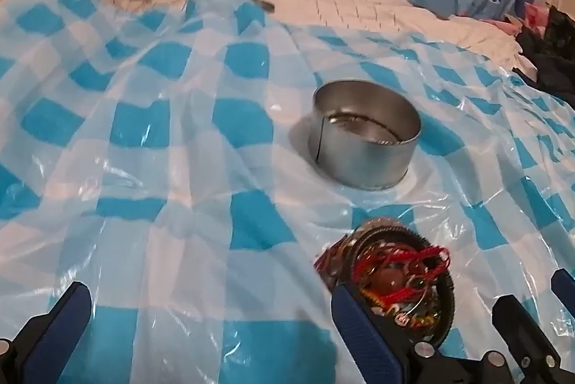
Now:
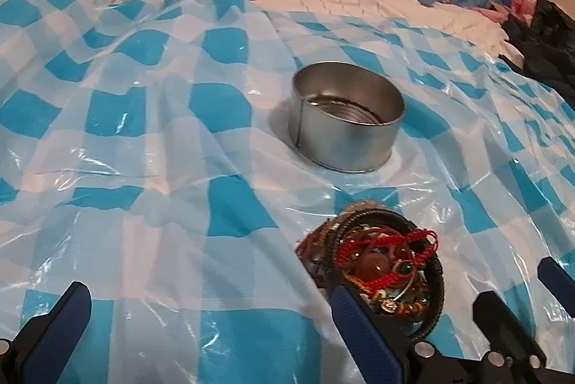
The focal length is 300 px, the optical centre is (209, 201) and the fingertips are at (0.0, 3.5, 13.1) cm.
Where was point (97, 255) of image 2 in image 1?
[122, 264]
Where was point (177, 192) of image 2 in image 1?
[200, 205]
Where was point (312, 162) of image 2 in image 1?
[331, 178]
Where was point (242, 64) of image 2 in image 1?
[263, 80]
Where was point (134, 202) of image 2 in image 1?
[158, 214]
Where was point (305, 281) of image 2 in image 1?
[323, 295]
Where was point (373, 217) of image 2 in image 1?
[388, 234]
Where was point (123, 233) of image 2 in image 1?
[148, 244]
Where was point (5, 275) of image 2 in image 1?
[29, 280]
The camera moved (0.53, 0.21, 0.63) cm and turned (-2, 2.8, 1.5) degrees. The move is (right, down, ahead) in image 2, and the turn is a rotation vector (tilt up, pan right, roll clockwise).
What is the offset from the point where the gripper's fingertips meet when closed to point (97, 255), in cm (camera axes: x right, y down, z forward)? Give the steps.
Match in image 1: (122, 264)
Lens distortion: too large to triangulate
Depth ≈ 15.6 cm
Right of the camera ≈ -6.2 cm
Down from the camera ≈ 3.0 cm
From the fingertips = (right, down, depth) − fingertips = (-6.2, 3.0, 15.6) − (0.0, 3.5, 13.1) = (-6.2, -0.5, 2.5) cm
Between the fingers? no
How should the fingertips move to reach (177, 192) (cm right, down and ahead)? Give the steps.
Match in image 1: (200, 205)
Lens distortion: small
With the camera's turn undone = (200, 205) rotated by (2, -2.8, -1.5) degrees = (185, 195)
Shift in x = 185 − 177 = 8 px, too small to triangulate
Depth ≈ 21.2 cm
Right of the camera = (x − centre x) × depth / focal length = (177 − 209) × 21.2 / 300 = -2.3 cm
Down from the camera = (y − centre y) × depth / focal length = (192 − 201) × 21.2 / 300 = -0.6 cm
From the fingertips = (right, down, depth) − fingertips = (-2.3, -0.6, 21.2) − (0.0, 3.5, 13.1) = (-2.3, -4.1, 8.1) cm
Between the fingers? no
